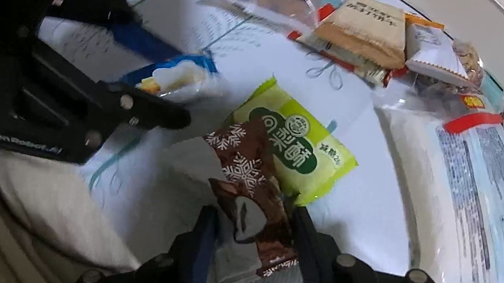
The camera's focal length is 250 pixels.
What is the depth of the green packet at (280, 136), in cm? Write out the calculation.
Physical size ≈ 6.5 cm
Edges: (245, 101), (331, 187)
Size in pixels = √((331 − 245)² + (187 − 101)²) = 122 px
Depth = focal length × physical size ÷ size in pixels = 250 × 6.5 ÷ 122 = 13.3 cm
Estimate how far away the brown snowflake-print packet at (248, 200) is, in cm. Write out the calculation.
Physical size ≈ 2.8 cm
Edges: (220, 207), (281, 193)
Size in pixels = √((281 − 220)² + (207 − 193)²) = 63 px
Depth = focal length × physical size ÷ size in pixels = 250 × 2.8 ÷ 63 = 11.1 cm
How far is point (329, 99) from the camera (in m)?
0.16
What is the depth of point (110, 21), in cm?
11.5
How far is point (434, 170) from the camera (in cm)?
11.8
